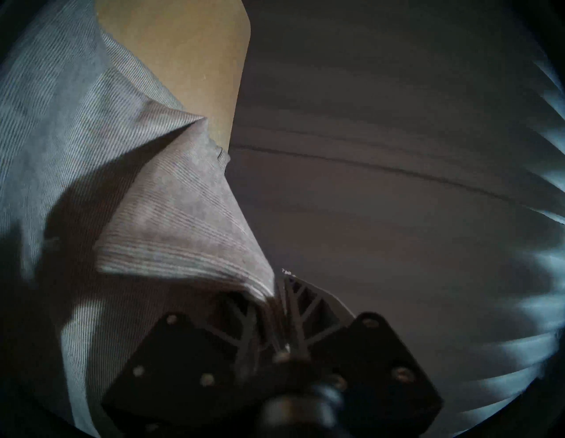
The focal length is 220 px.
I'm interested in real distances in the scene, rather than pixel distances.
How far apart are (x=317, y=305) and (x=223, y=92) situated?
0.810ft

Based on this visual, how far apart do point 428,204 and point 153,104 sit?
84.9 cm

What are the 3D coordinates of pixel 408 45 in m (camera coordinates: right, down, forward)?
(0.476, -0.624, 0.646)

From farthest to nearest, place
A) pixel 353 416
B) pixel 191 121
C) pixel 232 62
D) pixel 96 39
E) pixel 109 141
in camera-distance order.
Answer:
1. pixel 232 62
2. pixel 191 121
3. pixel 109 141
4. pixel 96 39
5. pixel 353 416

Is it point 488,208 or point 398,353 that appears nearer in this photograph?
point 398,353

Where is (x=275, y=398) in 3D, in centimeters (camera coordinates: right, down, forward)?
(0.0, 4.4, 4.6)

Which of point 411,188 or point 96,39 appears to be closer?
point 96,39

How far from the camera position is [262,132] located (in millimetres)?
757

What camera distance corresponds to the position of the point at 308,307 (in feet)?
0.293

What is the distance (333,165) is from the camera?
2.426 ft

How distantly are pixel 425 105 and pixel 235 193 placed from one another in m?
0.750

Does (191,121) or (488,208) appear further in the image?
(488,208)

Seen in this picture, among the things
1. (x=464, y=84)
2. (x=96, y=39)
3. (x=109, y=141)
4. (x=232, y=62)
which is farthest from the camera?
(x=464, y=84)

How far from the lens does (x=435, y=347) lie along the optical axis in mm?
740

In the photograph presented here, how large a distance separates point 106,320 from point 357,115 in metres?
0.819

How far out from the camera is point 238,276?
96mm

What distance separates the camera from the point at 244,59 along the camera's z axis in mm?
265

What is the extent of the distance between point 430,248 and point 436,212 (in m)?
0.134

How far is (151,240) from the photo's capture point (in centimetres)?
9.0

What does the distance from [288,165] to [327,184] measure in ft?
0.498

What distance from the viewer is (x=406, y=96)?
0.674 metres

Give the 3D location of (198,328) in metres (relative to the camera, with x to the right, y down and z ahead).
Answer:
(-0.028, 0.039, 0.072)

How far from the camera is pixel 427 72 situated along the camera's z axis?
650 mm
